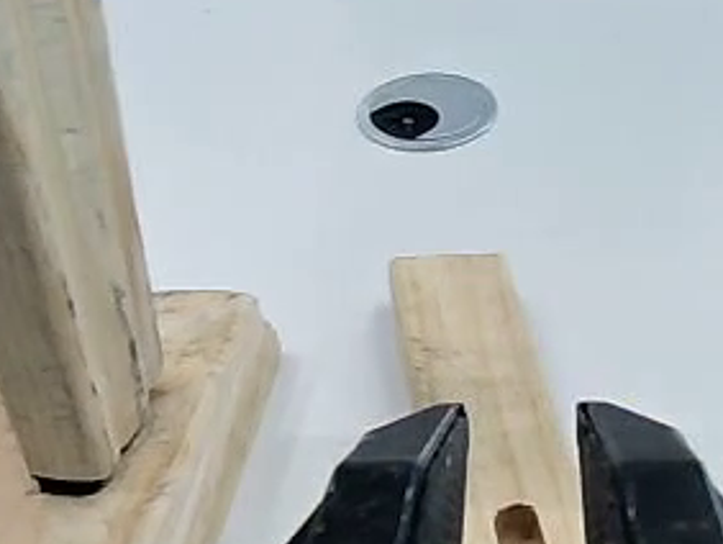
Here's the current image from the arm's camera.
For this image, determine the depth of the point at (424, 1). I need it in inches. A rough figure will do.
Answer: Around 17 inches.
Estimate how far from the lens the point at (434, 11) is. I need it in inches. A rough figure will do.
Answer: Roughly 17 inches.
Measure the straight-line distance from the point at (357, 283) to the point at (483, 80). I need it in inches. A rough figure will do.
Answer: Straight line: 5 inches.
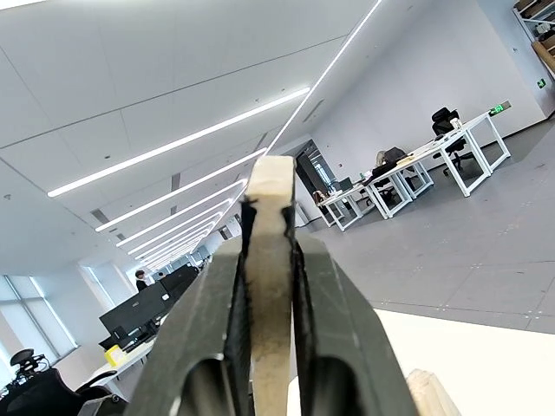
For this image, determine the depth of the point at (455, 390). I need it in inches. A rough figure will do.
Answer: Around 16 inches.
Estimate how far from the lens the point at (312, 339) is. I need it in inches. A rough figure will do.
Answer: Roughly 2 inches.
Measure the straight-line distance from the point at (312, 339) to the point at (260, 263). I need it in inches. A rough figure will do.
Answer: Straight line: 1 inch.
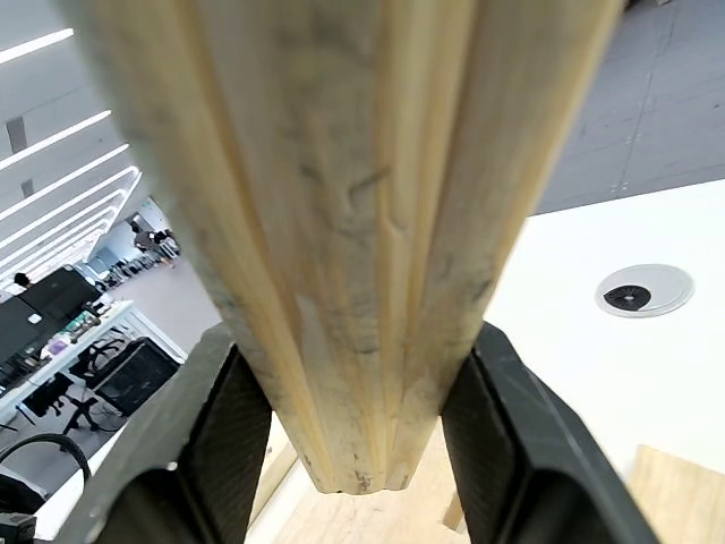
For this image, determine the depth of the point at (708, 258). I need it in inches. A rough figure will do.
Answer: Around 10 inches.
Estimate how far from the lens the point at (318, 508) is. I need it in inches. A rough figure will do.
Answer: Roughly 10 inches.
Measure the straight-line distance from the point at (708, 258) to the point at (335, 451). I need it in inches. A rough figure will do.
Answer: Straight line: 13 inches.
